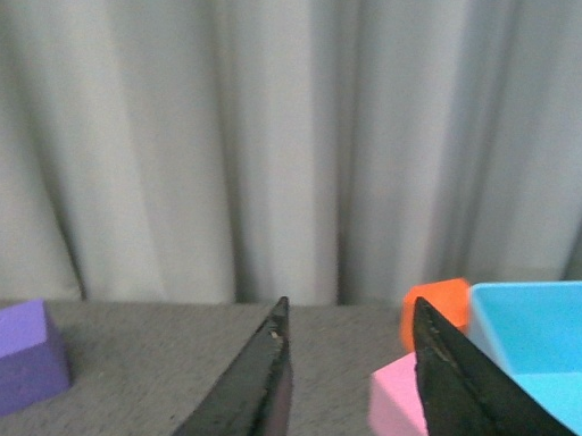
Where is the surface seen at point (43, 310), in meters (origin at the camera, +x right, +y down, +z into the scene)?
(-0.222, 0.083, 0.413)

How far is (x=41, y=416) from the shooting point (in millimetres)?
393

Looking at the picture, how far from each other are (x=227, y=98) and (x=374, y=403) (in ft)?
0.948

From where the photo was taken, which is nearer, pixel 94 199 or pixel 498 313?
pixel 498 313

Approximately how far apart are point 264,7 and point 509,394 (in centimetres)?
34.3

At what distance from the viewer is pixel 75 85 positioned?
0.396m

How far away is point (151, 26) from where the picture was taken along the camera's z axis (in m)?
0.350

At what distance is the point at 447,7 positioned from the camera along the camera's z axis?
1.130 feet

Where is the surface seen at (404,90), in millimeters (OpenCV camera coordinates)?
(102, -115, 402)

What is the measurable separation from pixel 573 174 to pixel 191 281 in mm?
391

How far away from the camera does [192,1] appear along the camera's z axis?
0.360 meters

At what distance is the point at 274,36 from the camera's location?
35.7 centimetres

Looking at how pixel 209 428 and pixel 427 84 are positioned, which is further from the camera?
pixel 427 84

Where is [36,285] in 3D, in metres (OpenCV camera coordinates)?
(-0.276, 0.073, 0.500)

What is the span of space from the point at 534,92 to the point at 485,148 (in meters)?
0.075

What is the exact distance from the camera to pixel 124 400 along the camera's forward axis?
402 millimetres

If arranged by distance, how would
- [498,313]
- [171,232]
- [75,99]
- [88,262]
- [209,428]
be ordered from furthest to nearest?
[88,262]
[171,232]
[75,99]
[498,313]
[209,428]

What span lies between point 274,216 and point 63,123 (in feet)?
0.714

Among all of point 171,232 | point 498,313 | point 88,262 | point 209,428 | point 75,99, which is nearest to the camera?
point 209,428

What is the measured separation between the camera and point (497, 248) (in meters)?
0.499

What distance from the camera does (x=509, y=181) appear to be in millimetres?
459

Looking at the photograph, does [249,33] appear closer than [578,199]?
Yes

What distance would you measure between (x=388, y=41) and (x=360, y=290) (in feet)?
0.916
